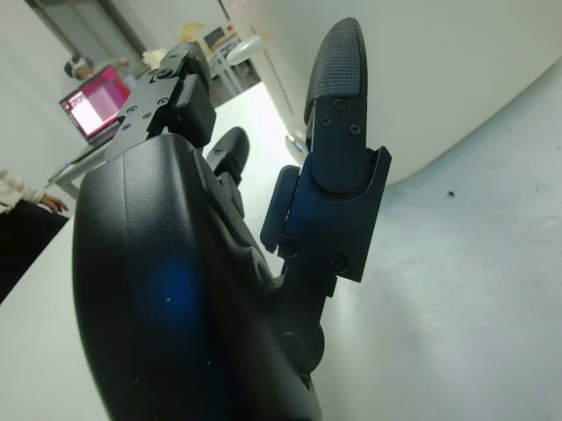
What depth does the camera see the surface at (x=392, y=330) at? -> It's about 12 centimetres away.
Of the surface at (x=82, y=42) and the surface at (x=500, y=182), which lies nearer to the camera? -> The nearer one is the surface at (x=500, y=182).
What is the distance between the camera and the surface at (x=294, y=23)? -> Roughly 12 centimetres from the viewpoint.
